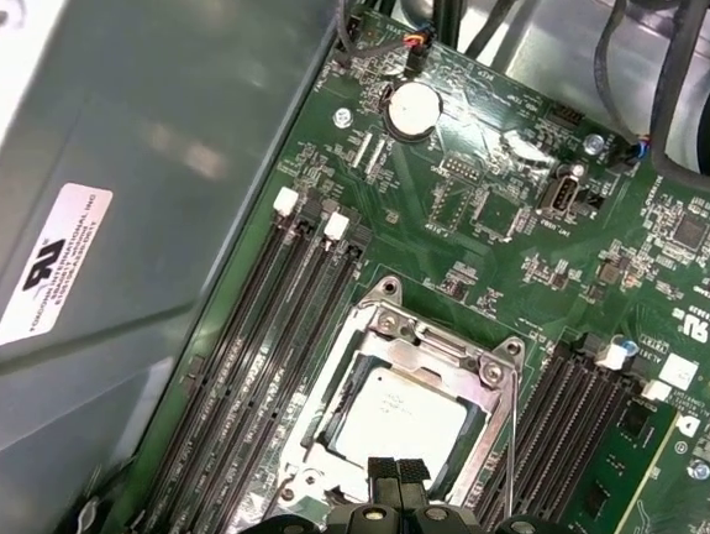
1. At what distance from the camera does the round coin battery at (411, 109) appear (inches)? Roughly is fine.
7
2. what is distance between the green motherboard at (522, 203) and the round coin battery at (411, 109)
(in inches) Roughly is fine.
2
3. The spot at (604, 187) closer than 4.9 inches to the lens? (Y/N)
N
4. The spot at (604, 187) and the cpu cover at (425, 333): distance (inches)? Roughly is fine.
4
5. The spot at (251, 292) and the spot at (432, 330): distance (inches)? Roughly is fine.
3
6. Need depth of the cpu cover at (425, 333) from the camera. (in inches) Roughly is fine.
7
